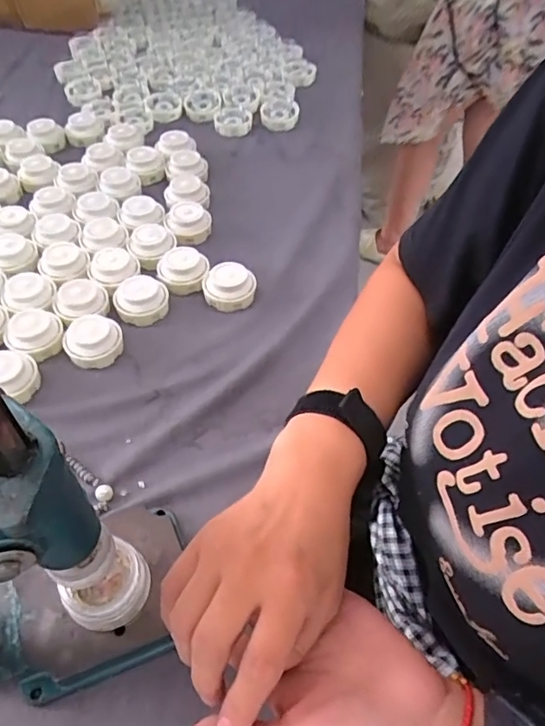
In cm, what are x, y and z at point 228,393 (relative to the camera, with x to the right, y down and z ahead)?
(-4.6, 3.3, 53.2)

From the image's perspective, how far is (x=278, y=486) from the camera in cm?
28.4

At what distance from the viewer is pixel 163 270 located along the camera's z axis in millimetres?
627

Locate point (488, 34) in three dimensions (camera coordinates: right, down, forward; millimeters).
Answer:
(495, -757, 1320)

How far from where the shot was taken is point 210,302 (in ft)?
2.017

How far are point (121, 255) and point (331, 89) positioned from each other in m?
0.627

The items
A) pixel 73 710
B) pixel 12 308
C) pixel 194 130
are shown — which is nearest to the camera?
pixel 73 710

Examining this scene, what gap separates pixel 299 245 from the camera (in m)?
0.709

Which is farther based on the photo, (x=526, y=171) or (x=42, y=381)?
(x=42, y=381)

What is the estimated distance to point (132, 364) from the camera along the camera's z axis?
0.561 m

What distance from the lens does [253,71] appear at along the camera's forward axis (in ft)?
3.389

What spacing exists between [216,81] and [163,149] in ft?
0.858

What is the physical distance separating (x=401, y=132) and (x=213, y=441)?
1.288 meters

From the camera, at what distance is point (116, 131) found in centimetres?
84.3

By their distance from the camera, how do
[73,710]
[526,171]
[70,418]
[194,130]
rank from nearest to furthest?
[526,171], [73,710], [70,418], [194,130]

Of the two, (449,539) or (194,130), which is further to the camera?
(194,130)

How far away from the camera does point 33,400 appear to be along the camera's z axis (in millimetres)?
520

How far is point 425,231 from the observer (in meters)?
0.374

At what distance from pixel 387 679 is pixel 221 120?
0.896 meters

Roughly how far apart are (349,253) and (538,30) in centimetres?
102.0

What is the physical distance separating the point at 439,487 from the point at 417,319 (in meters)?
0.134

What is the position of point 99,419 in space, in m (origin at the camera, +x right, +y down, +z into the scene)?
(-0.177, 0.058, 0.511)

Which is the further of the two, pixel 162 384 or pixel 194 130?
pixel 194 130
